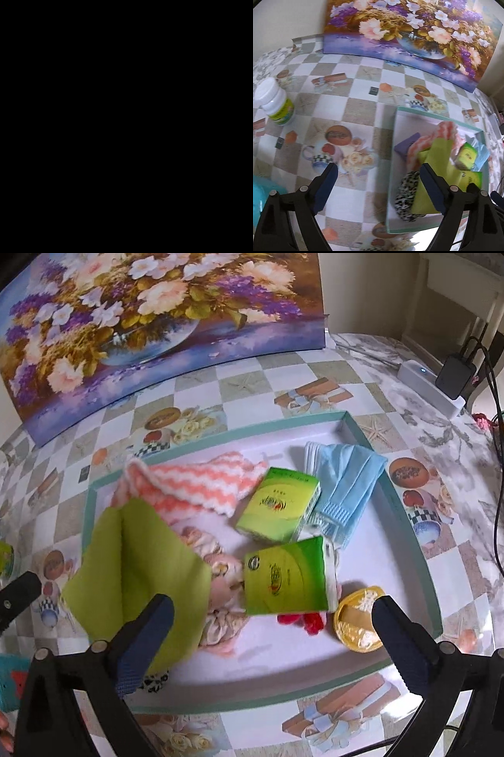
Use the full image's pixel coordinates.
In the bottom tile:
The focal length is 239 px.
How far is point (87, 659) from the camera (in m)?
0.054
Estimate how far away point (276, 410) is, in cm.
26.6
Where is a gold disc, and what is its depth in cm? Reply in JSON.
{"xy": [359, 621], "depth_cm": 16.3}
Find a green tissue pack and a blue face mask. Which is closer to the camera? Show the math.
Green tissue pack: at (290, 575), depth ≈ 15.1 cm
Blue face mask: at (344, 482), depth ≈ 19.2 cm
Compare the depths: 15.1 < 19.2
Closer to the camera: green tissue pack
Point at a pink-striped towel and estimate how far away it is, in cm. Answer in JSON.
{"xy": [193, 482], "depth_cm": 17.9}
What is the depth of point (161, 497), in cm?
16.8
